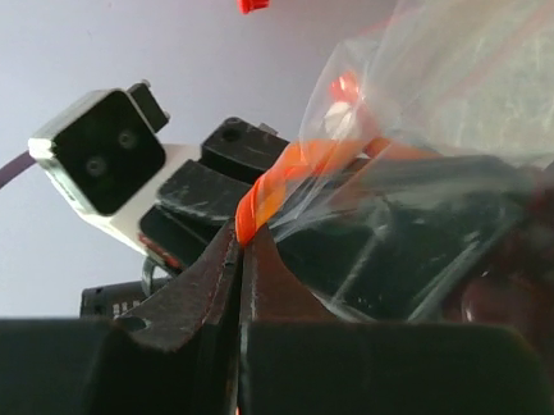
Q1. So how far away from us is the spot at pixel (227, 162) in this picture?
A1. 7.6in

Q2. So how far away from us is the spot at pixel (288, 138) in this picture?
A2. 30.6in

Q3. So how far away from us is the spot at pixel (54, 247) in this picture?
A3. 32.9in

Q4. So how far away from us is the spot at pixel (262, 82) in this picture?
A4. 28.9in

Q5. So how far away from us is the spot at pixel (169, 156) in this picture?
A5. 8.9in

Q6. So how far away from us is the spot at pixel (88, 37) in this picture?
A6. 26.9in

